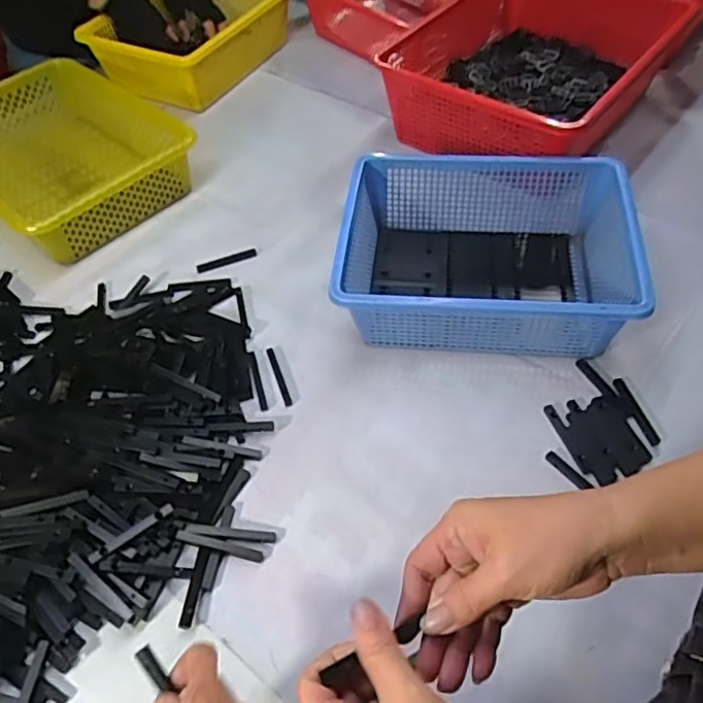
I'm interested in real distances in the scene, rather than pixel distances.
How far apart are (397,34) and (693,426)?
779mm

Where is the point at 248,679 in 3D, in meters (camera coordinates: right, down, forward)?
(-0.081, 0.259, 0.502)

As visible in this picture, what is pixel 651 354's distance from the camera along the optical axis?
68.2 centimetres

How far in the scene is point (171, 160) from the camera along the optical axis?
0.834 m

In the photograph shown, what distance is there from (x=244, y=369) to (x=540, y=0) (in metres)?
0.824

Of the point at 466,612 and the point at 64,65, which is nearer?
the point at 466,612

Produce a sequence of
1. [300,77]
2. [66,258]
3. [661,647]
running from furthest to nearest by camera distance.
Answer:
[300,77] > [66,258] > [661,647]

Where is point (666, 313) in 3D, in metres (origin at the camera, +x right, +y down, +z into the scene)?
(0.357, -0.043, 0.721)

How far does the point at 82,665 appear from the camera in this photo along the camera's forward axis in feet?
1.693

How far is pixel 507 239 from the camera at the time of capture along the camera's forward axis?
0.793m

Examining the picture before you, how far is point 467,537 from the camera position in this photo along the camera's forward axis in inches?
13.75

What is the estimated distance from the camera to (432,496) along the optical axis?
0.586 metres

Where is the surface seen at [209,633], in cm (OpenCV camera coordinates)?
(-11.7, 23.2, 52.3)

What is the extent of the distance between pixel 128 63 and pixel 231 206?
0.339m

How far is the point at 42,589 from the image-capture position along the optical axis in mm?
533

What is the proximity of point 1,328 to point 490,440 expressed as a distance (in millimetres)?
575

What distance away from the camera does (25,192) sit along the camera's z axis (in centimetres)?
93.5

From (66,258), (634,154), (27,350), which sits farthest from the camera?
(634,154)

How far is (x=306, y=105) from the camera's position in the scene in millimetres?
1052

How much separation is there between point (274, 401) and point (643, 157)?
2.306 ft

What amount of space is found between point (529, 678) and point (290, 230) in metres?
0.595

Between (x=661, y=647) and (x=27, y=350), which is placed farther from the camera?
(x=27, y=350)

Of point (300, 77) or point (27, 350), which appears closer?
point (27, 350)
